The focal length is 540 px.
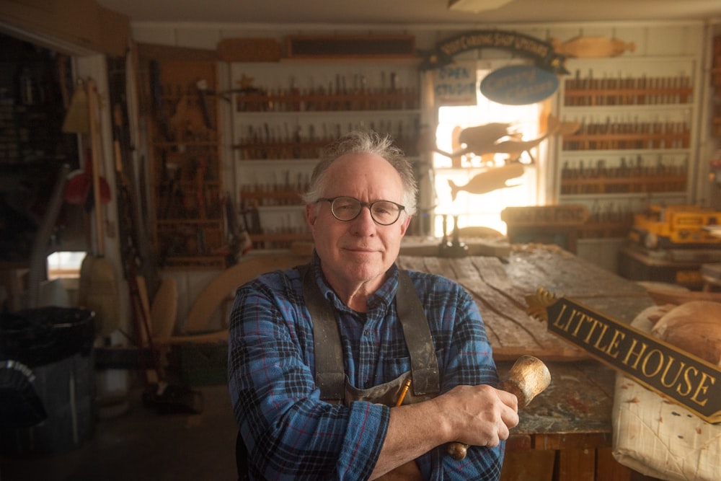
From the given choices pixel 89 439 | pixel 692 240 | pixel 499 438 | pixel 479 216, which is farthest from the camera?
pixel 479 216

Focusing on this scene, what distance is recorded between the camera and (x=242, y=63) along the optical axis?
18.2 feet

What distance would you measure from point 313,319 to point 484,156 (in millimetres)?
4426

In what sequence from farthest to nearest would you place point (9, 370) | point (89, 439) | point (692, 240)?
1. point (692, 240)
2. point (89, 439)
3. point (9, 370)

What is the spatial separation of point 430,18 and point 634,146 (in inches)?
102

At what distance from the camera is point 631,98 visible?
18.8ft

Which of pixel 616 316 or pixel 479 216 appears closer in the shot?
pixel 616 316

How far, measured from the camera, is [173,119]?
5465 millimetres

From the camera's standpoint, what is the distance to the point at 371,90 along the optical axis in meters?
5.64

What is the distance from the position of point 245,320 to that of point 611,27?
573 centimetres

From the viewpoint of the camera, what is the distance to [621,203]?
5.95 m

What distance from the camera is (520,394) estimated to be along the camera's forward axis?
1.33 meters

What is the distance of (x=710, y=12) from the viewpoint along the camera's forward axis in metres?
5.38

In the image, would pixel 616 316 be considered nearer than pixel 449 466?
No

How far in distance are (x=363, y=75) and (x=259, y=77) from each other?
1.07 metres

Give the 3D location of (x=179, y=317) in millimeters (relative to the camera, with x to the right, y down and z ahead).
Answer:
(-1918, 816, 5750)

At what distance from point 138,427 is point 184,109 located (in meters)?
3.03

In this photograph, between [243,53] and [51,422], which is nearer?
[51,422]

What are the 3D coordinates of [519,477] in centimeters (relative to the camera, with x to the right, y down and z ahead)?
(48, 71, 164)

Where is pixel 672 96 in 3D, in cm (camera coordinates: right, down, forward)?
(330, -152, 575)

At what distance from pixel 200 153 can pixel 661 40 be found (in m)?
4.96

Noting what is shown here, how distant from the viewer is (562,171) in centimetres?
585

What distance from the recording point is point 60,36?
3.79 metres
